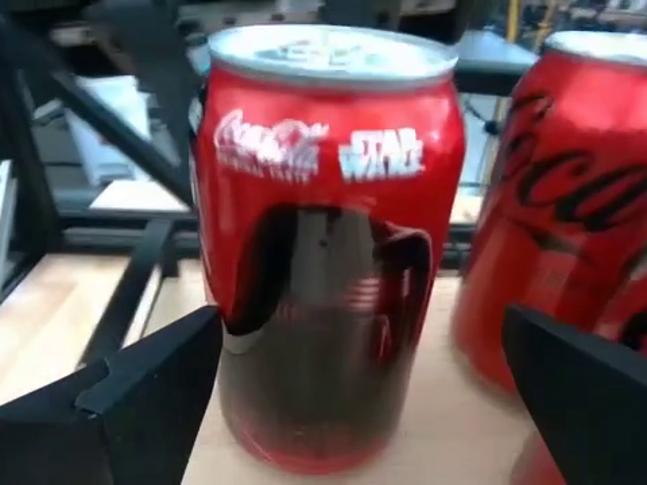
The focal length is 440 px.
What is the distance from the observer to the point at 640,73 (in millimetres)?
106

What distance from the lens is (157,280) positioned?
18.7 cm

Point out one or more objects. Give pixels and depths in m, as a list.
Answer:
- Coca-Cola can (329, 243): 0.077 m

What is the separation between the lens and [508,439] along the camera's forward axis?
5.90 inches

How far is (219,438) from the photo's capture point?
14.4cm

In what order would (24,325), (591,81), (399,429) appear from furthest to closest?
(24,325), (399,429), (591,81)

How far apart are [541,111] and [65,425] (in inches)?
5.15

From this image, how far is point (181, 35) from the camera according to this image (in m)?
0.173

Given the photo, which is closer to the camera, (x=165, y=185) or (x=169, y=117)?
(x=169, y=117)

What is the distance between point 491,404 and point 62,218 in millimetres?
472

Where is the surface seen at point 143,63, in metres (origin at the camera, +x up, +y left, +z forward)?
(0.071, 0.071, 0.172)

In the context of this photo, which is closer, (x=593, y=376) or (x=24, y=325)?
(x=593, y=376)

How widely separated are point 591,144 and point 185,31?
15.5 cm

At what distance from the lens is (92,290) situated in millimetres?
413

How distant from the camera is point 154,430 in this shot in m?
0.073

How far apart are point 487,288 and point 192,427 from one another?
110mm

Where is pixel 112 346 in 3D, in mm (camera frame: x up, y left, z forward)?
(-33, 66, 136)

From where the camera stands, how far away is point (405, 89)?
2.84 inches
